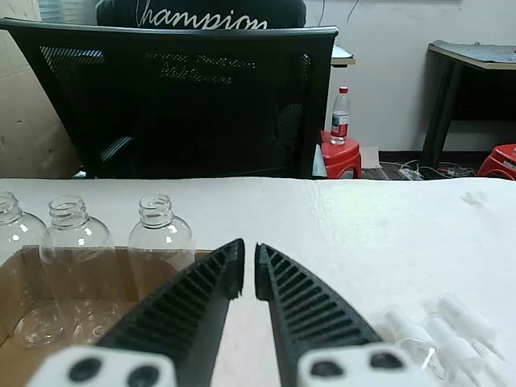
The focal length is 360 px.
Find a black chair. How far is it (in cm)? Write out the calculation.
Position in the image: (185, 97)
Edge pixels: (49, 98), (325, 105)
Span in the image = √((325 - 49)² + (105 - 98)²) = 276 px
Actual span ≈ 45.4 cm
Distance from the camera = focal length × actual span / span in the image = 360 × 45.4 / 276 = 59.2 cm
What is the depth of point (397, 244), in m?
0.367
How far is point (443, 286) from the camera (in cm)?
31.7
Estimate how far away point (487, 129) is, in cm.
217.8
